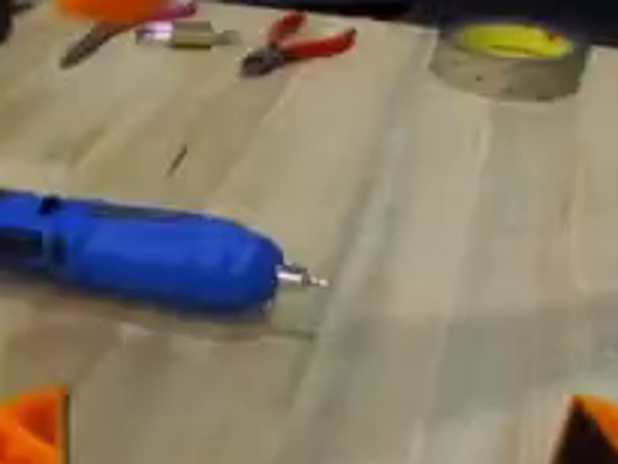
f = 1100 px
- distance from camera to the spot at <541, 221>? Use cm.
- 66.6 cm
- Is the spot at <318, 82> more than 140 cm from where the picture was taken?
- No
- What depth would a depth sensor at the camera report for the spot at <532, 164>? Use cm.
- 73.9 cm
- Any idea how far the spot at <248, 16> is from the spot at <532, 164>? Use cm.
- 32.1 cm
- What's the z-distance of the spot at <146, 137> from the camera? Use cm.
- 72.6 cm
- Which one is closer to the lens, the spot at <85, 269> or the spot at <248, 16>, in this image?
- The spot at <85, 269>
